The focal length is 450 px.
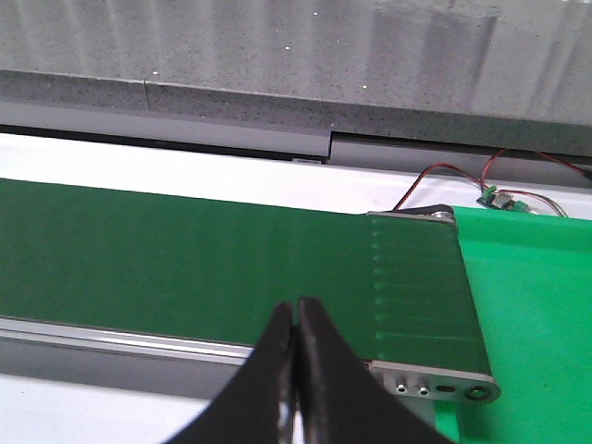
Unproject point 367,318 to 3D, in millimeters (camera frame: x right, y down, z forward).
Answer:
(51, 74, 315)

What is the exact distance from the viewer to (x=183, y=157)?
58.6 cm

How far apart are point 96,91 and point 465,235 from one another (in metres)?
0.455

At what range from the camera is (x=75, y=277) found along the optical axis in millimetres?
333

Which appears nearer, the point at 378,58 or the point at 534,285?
the point at 534,285

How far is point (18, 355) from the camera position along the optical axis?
32.5 centimetres

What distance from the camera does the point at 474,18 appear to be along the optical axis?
0.811 metres

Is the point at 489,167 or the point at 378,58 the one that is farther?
the point at 378,58

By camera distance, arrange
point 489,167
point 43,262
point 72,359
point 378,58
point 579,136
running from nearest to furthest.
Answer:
point 72,359, point 43,262, point 579,136, point 489,167, point 378,58

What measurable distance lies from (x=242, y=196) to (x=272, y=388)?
0.457 m

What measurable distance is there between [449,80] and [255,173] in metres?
0.274

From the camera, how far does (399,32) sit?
28.79 inches

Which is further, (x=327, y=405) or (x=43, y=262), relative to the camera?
(x=43, y=262)

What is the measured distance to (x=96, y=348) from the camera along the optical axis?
0.303 m

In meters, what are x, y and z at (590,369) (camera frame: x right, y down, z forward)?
(0.234, 0.124, 0.360)

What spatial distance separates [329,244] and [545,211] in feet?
0.967

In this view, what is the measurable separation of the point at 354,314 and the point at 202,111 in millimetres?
338

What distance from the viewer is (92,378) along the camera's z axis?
13.21 inches

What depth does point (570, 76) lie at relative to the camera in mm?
612

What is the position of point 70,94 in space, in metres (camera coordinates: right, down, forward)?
(-0.271, -0.142, 0.559)

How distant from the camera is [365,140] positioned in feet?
1.866

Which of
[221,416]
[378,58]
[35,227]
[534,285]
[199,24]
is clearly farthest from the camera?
[199,24]

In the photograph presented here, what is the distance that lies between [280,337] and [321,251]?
275 mm
